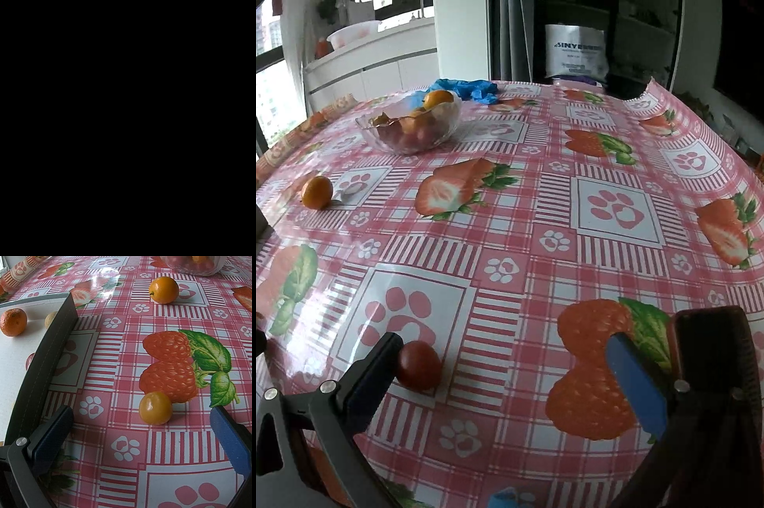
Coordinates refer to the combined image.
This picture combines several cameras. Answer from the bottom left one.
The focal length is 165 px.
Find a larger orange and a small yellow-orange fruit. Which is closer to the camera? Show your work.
Larger orange: at (164, 289), depth ≈ 17.0 cm
Small yellow-orange fruit: at (155, 407), depth ≈ 9.8 cm
Depths: 9.8 < 17.0
Closer: small yellow-orange fruit
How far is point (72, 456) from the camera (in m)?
0.094
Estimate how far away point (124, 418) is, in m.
0.113
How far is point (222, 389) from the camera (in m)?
0.123
